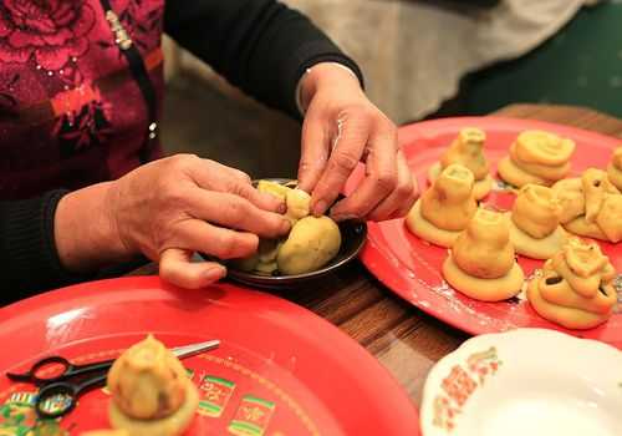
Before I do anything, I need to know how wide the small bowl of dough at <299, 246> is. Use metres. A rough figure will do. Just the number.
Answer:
0.11
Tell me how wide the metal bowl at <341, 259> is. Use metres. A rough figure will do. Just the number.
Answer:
0.11
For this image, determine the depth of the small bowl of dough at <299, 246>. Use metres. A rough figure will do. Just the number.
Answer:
0.80
